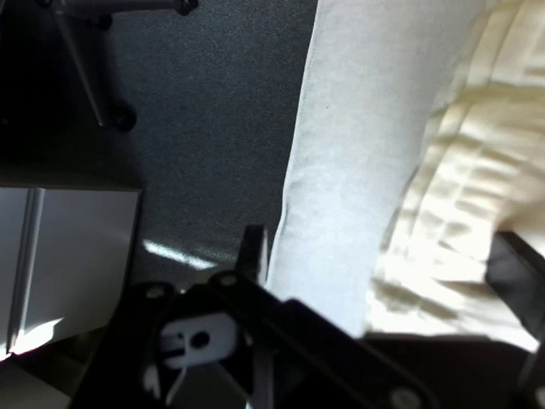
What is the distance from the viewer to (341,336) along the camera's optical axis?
0.283ft

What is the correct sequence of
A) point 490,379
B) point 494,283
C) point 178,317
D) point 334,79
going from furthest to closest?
point 334,79, point 494,283, point 178,317, point 490,379

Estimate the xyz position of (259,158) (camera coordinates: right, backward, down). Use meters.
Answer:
(-0.035, -1.139, -0.125)

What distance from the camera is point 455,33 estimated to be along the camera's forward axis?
0.356 m

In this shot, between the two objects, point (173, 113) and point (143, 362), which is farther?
point (173, 113)

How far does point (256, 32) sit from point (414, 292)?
1.093 meters

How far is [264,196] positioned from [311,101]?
71.6 cm

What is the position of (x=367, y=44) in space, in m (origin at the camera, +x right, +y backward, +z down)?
(0.090, -0.394, -0.153)

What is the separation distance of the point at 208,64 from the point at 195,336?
120.1 cm

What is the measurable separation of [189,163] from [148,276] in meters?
0.385

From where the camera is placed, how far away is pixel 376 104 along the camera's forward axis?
15.21 inches

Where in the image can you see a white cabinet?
(67,256)

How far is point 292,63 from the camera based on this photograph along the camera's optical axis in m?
1.088

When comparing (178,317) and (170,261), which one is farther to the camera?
(170,261)

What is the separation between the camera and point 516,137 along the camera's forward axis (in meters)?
0.152

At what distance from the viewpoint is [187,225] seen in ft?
4.128

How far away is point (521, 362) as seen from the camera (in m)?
0.086

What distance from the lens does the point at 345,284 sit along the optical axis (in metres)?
0.398
